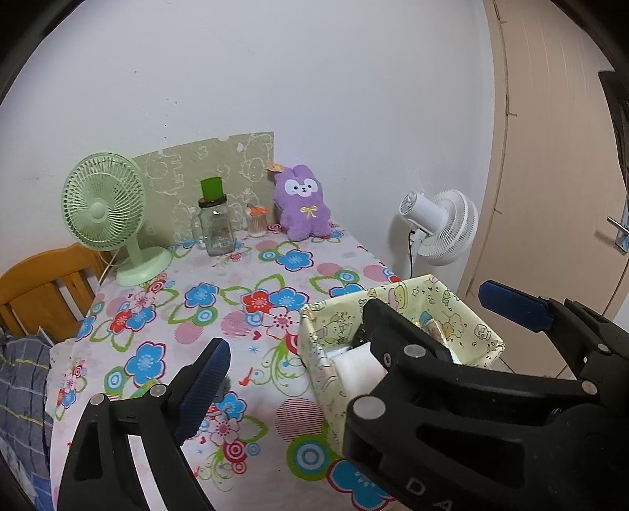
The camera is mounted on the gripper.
[request] What's the depth to the purple plush rabbit, in inches? Tell me briefly.
[reply] Around 23.8 inches.
[request] Give your best guess for how wide the purple plush rabbit is. Give it in inches. Tell me briefly.
[reply] Approximately 4.6 inches.
